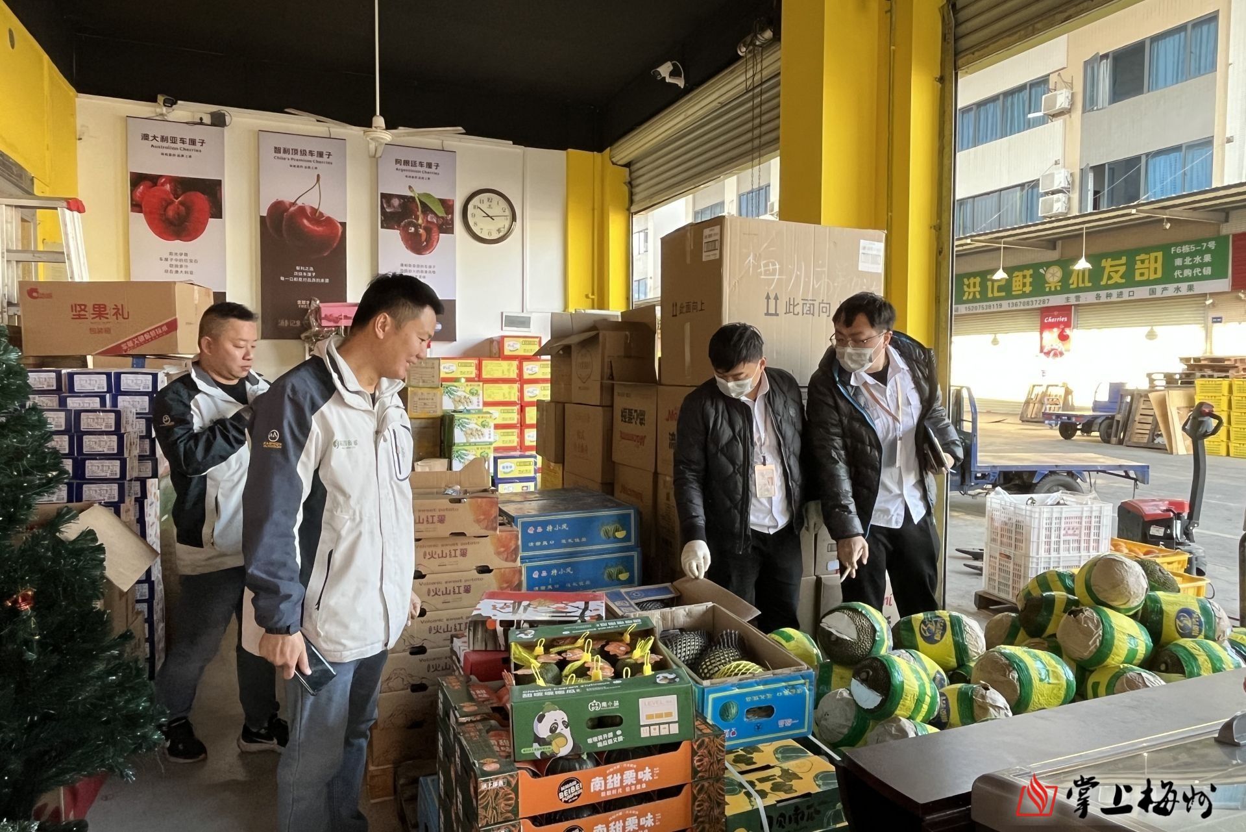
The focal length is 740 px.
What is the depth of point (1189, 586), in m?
3.18
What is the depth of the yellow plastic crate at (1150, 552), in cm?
361.5
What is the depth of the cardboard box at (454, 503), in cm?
231.1
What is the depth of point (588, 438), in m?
3.46
